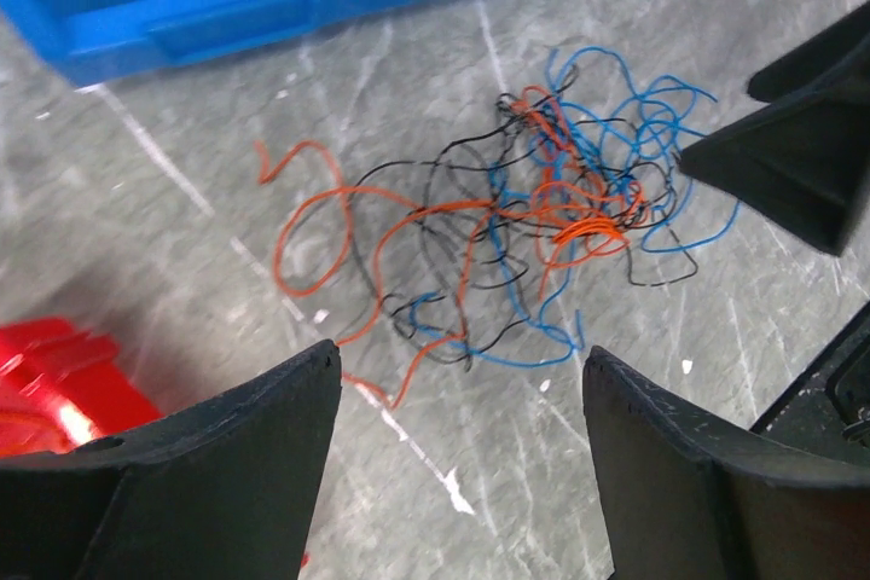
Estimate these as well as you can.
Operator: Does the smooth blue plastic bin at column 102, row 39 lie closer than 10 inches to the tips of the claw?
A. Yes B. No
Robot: A
